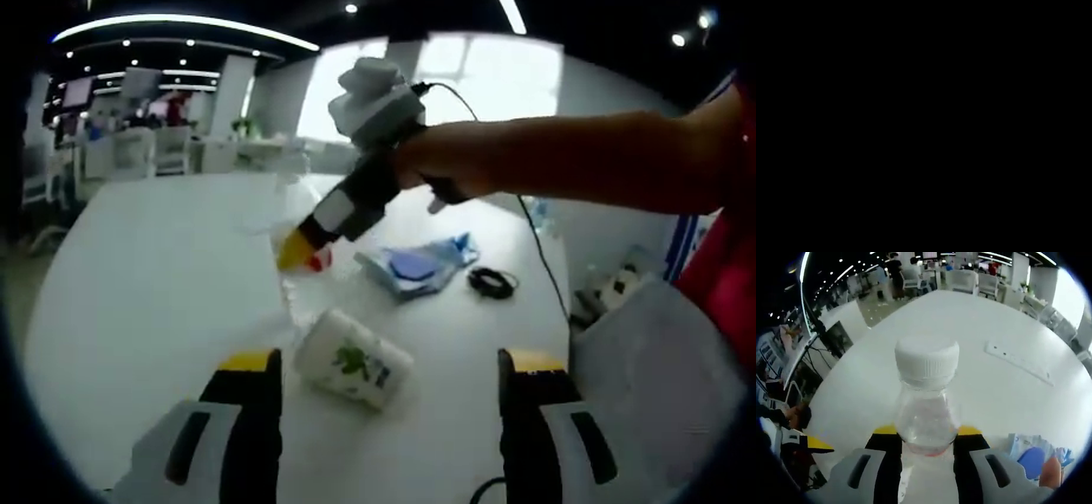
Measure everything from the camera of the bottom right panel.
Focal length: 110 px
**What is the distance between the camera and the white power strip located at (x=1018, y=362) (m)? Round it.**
Approx. 0.24 m

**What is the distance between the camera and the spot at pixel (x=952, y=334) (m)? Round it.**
Approx. 0.33 m

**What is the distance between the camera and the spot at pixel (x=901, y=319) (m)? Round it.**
Approx. 0.43 m

